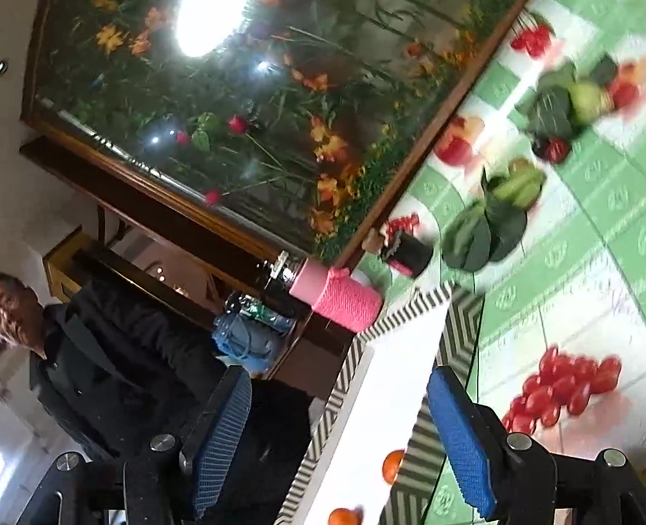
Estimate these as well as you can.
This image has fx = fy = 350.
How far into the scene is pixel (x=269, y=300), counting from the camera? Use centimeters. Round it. 160 centimeters
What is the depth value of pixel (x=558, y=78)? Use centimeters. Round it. 25 centimeters
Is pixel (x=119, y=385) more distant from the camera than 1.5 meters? No
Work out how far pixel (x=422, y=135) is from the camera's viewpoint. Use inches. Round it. 45 inches
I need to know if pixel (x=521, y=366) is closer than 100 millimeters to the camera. No
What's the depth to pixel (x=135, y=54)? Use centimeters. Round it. 118 centimeters
